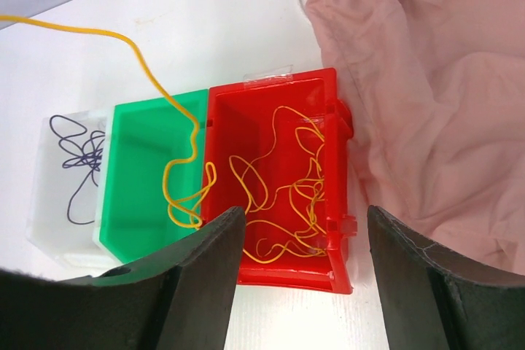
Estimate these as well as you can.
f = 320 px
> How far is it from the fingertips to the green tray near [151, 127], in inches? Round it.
11
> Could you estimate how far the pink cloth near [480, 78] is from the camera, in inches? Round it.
10
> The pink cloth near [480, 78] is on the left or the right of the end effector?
right
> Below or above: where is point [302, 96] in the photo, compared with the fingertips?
above
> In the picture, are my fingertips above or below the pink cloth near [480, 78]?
below
